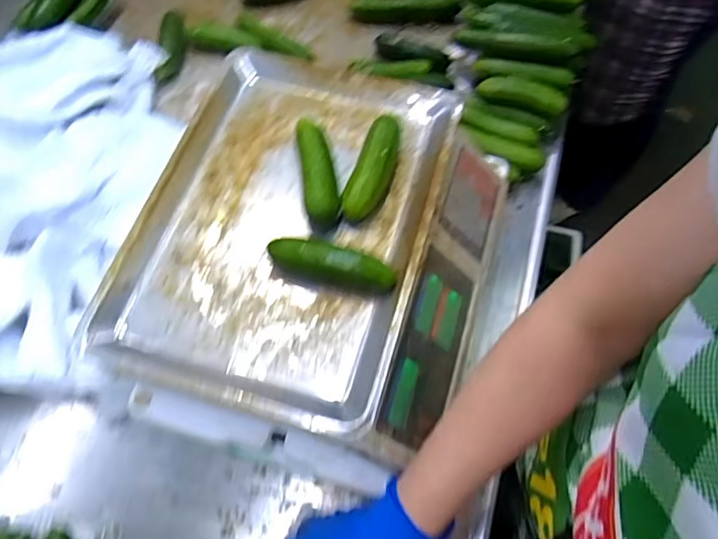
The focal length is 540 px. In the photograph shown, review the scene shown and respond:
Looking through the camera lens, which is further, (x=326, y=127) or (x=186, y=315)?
(x=326, y=127)

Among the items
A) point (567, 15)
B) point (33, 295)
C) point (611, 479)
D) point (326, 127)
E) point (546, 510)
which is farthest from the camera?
point (567, 15)

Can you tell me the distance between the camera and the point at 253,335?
1.438ft

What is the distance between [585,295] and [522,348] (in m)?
0.055

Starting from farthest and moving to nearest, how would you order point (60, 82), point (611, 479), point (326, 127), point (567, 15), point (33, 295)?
point (567, 15) > point (60, 82) > point (33, 295) > point (326, 127) > point (611, 479)

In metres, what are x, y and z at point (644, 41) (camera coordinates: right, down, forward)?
(0.560, -0.448, 1.064)

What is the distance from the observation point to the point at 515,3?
0.802 metres

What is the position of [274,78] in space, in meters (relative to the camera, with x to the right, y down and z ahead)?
(-0.086, -0.194, 0.551)

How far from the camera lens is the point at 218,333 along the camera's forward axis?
17.26 inches

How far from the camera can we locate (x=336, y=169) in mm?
514

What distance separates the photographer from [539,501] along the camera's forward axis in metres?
0.472

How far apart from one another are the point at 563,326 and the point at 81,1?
0.862m

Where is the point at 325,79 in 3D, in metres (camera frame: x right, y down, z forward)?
(-0.035, -0.197, 0.563)

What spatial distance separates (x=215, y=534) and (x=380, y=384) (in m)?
0.269

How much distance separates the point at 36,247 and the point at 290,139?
0.326m

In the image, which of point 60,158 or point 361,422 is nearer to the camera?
point 361,422

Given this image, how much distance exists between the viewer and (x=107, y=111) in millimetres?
693

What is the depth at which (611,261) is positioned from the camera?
0.331 m

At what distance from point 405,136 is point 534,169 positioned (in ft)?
0.856

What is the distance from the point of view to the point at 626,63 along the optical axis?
1114mm

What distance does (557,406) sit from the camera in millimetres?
370

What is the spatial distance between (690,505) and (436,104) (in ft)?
1.315

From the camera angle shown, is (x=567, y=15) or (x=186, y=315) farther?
(x=567, y=15)
